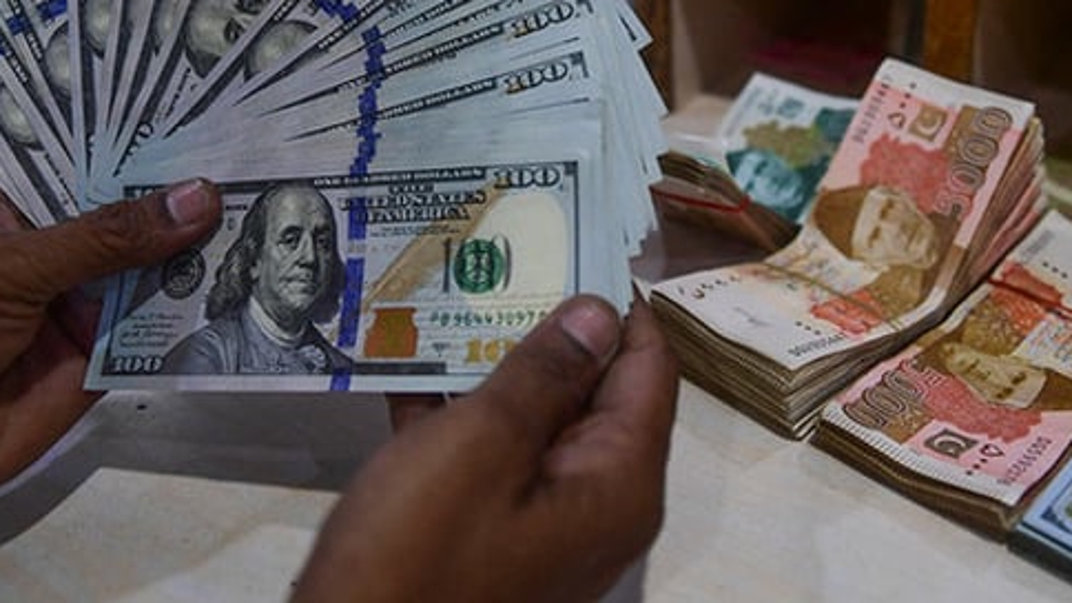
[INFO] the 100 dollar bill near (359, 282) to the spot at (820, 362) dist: 15 centimetres
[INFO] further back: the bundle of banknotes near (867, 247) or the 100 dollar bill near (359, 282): the bundle of banknotes
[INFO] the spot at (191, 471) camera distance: 59 centimetres
